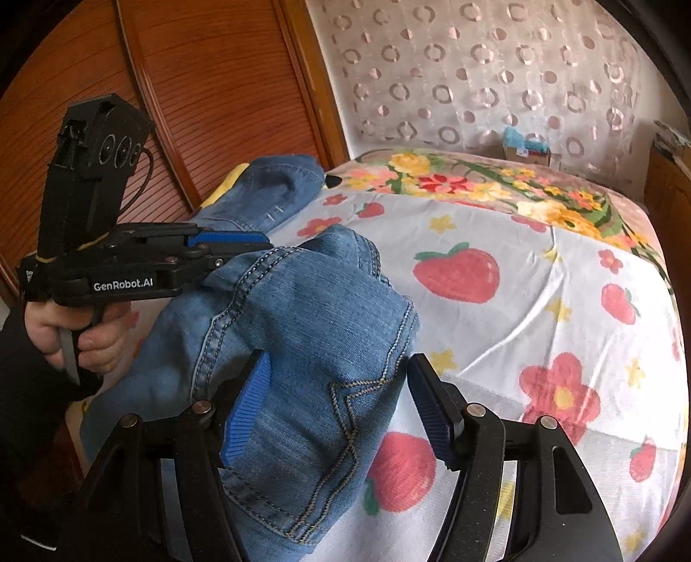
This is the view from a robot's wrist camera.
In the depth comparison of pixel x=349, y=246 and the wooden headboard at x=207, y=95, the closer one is pixel x=349, y=246.
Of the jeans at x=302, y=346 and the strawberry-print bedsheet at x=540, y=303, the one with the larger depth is the strawberry-print bedsheet.
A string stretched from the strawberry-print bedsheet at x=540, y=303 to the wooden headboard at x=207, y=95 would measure 40.8 in.
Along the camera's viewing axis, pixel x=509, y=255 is 8.3 in out.
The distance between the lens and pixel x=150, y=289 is 3.9 in.
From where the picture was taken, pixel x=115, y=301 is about 3.6 in away.
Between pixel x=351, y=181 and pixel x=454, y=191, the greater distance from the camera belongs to pixel x=351, y=181.
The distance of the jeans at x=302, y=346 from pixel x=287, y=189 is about 12.2 in.
